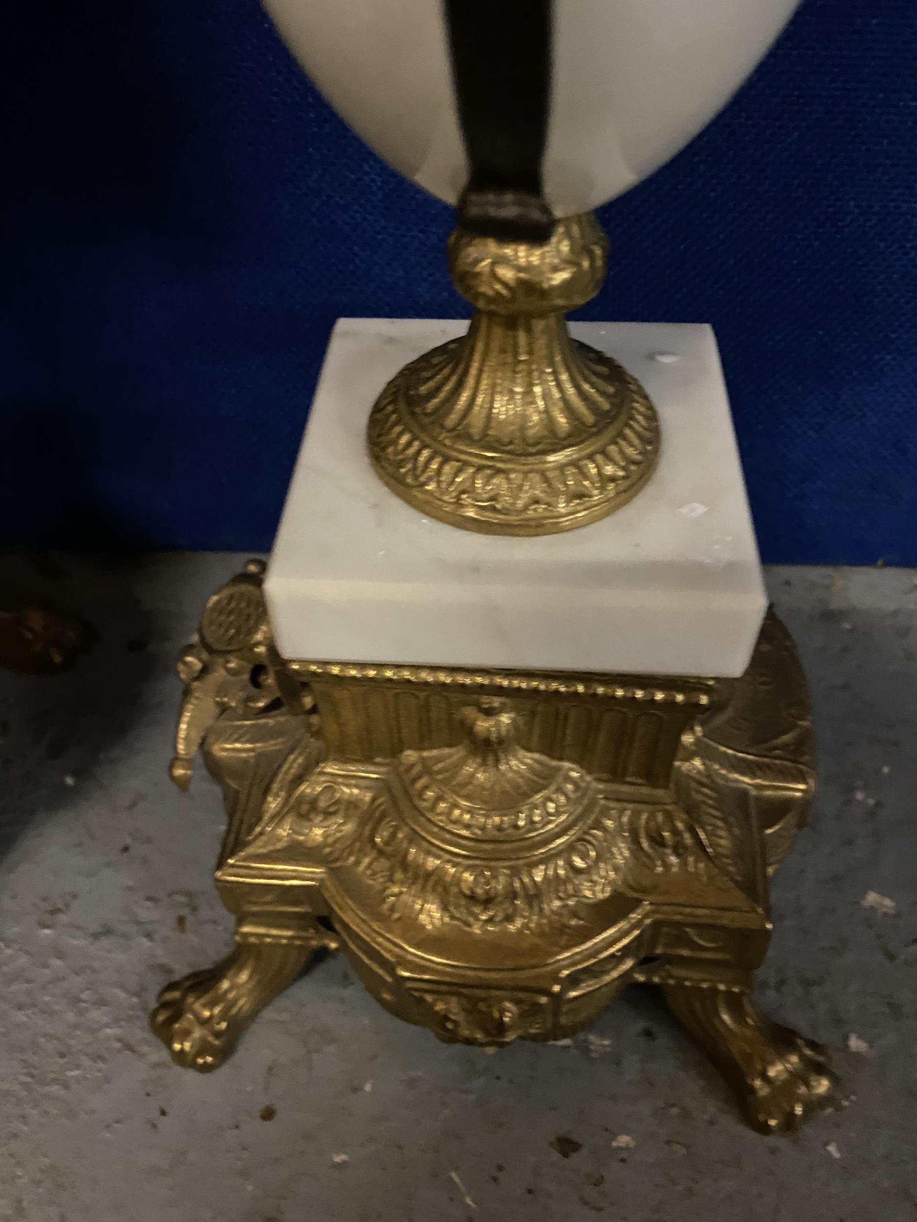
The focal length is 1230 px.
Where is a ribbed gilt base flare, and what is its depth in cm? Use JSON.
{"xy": [517, 399], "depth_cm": 26.2}
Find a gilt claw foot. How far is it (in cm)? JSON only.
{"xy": [757, 1057], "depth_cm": 34.2}
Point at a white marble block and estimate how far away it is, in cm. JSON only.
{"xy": [522, 585], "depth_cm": 25.4}
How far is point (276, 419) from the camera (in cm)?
46.3
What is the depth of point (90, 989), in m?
0.385
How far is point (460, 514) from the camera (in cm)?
26.3
